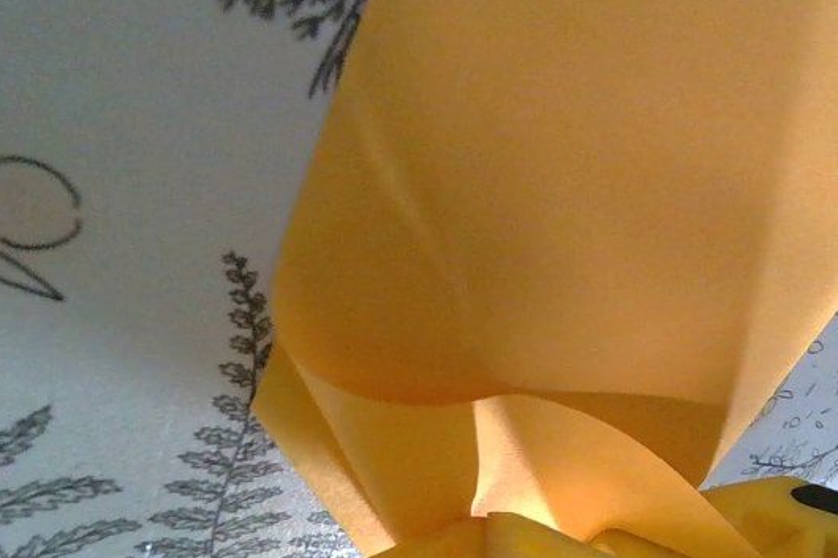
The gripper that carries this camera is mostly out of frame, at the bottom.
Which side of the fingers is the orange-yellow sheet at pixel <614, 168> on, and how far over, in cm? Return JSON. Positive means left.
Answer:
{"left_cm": -1.4}
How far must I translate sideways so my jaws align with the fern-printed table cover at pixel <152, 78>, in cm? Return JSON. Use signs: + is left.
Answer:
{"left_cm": 2.6}
